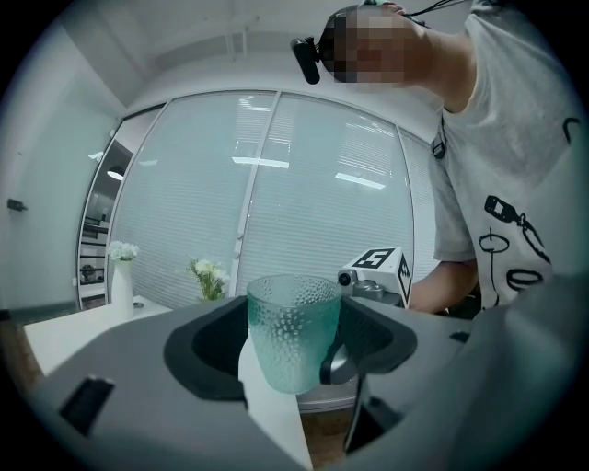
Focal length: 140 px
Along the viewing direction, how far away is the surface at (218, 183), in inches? 27.4 in
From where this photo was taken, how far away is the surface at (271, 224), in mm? 700 mm
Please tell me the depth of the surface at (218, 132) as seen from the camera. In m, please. 0.735 m
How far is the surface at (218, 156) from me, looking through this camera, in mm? 715 mm
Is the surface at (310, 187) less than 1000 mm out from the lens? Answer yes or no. Yes
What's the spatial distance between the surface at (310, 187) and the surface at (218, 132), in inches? 28.7 in
